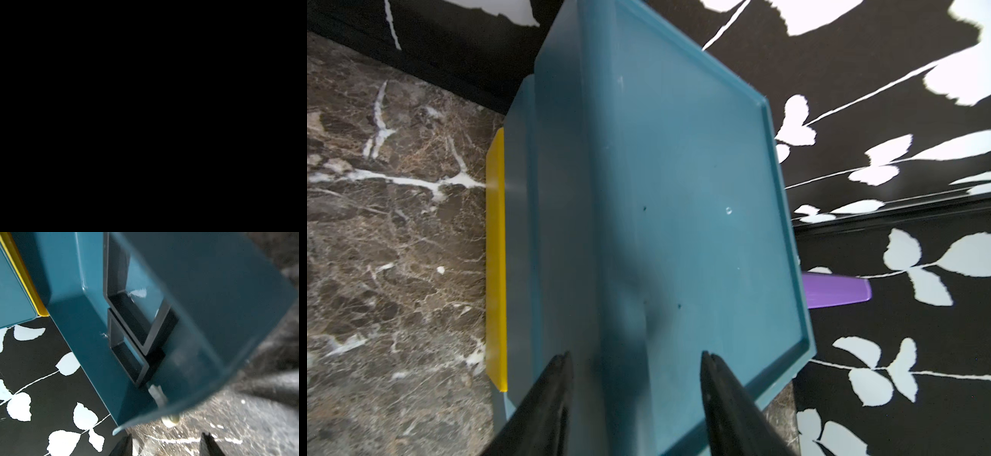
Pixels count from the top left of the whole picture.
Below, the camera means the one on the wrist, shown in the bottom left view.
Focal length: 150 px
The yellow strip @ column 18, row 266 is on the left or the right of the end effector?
Left.

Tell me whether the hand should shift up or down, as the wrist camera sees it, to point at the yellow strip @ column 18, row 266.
Up.

